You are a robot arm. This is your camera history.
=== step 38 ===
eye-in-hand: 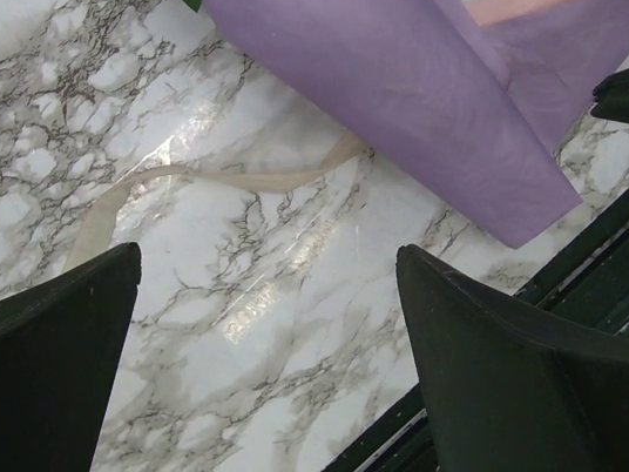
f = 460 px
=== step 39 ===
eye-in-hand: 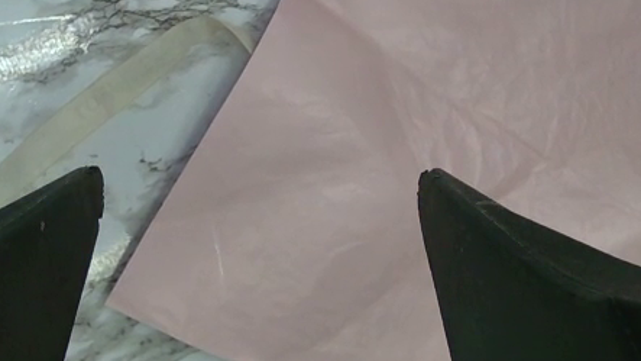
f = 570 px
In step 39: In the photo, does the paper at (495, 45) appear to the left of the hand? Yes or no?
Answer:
no
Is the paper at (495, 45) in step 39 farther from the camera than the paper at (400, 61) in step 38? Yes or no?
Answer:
yes
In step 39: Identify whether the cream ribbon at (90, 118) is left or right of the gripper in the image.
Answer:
left
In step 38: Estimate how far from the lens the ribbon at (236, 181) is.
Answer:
0.367 m
